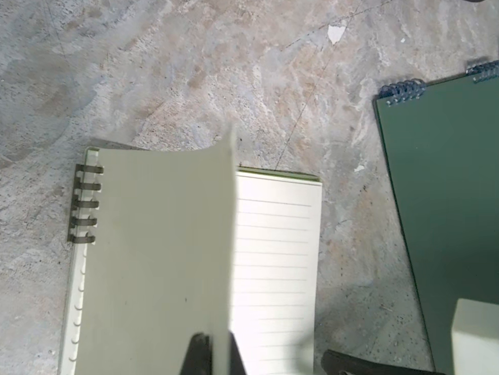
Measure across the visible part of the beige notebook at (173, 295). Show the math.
Physical size ≈ 18.2 cm
Edge pixels: (69, 291), (314, 301)
Apparent size = √((314 - 69)² + (301 - 291)²) = 245 px
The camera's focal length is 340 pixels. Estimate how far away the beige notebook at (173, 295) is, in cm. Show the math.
Depth = focal length × physical size / apparent size = 340 × 18.2 / 245 = 25.3 cm
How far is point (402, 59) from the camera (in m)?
0.326
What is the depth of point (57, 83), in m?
0.219
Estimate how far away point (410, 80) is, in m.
0.325
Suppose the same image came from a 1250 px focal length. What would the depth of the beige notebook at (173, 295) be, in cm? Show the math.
Depth = focal length × physical size / apparent size = 1250 × 18.2 / 245 = 92.9 cm
